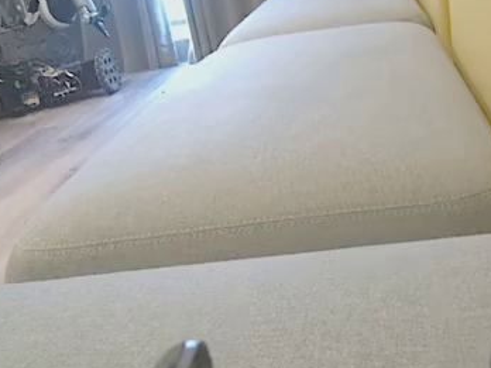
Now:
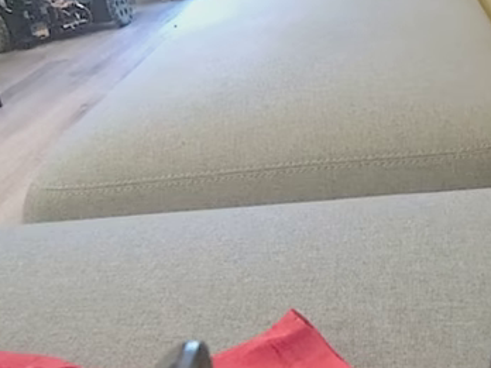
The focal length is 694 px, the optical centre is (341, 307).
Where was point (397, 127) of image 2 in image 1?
[370, 182]
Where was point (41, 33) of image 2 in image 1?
[32, 101]
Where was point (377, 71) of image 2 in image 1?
[352, 129]
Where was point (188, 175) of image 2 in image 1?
[168, 233]
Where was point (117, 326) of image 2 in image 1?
out of view
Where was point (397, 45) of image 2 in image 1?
[371, 104]
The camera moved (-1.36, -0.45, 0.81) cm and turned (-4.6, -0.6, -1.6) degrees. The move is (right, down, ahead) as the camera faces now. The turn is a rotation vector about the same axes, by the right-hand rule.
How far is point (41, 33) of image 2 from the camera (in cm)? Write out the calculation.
In image 1: (32, 101)
Lens distortion: small
Corrected for the turn = (32, 101) rotated by (4.6, 0.6, 1.6) degrees = (39, 31)
Parallax in x = 39 − 41 = -2 px, too small to triangulate
Depth by eye ≈ 316.1 cm
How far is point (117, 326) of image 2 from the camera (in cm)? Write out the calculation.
In image 1: out of view, so can't triangulate
Depth by eye ≈ 36.9 cm
